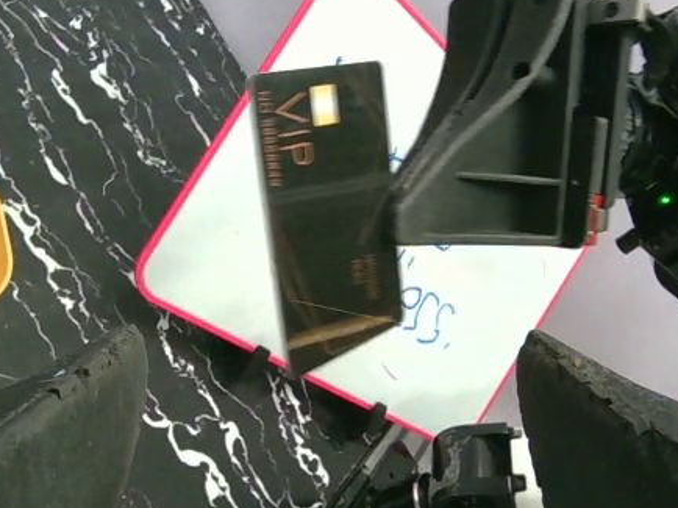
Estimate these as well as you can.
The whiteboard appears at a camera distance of 65.9 cm.
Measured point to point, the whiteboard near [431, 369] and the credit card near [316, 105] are 50.2 cm apart.
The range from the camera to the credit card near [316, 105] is 19.0 cm.
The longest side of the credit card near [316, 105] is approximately 8.2 cm.
